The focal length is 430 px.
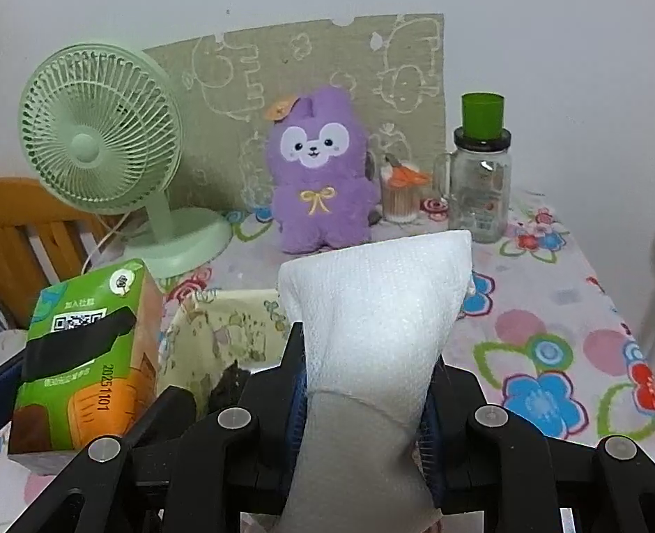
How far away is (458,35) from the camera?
0.513 metres

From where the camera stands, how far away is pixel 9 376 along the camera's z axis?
119 mm

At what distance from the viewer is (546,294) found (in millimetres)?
435

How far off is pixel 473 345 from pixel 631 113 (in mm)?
494

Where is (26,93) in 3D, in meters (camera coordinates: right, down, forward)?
(-0.351, -0.186, 0.374)

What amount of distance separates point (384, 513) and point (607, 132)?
0.700 meters

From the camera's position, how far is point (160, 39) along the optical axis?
54.6 cm

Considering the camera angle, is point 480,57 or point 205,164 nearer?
point 480,57

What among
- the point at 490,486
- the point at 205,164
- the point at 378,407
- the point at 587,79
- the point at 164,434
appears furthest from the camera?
the point at 205,164

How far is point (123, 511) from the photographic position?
0.060m

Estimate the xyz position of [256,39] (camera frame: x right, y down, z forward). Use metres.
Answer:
(-0.106, -0.318, 0.542)

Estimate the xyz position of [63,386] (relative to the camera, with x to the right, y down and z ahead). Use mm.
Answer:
(-83, 39, 113)

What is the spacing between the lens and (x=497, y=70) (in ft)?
1.751

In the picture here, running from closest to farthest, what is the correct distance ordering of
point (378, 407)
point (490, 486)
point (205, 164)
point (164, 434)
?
point (490, 486) → point (378, 407) → point (164, 434) → point (205, 164)

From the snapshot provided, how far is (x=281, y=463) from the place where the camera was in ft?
0.243

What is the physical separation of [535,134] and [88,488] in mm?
678

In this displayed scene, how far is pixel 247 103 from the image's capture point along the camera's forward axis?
1.966ft

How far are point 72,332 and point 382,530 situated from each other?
11.4 cm

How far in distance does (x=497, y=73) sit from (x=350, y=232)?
314 mm

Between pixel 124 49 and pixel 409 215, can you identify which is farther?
pixel 409 215

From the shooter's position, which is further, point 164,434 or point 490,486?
point 164,434

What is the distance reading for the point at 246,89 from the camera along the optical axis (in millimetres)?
588

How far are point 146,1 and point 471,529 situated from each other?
734 millimetres
